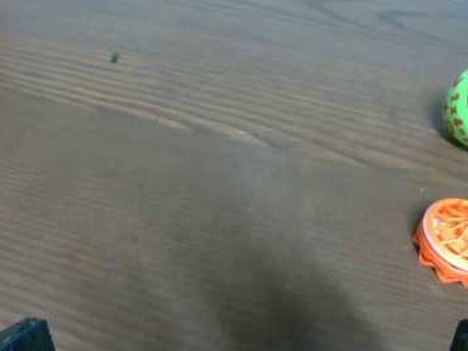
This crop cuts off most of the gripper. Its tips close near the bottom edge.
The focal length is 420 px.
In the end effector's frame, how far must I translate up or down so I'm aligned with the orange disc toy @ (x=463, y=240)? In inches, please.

Down 2.3 in

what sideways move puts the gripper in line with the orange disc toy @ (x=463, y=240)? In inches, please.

Right 5.0 in

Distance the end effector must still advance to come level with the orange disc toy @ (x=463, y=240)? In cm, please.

Roughly 13.6 cm

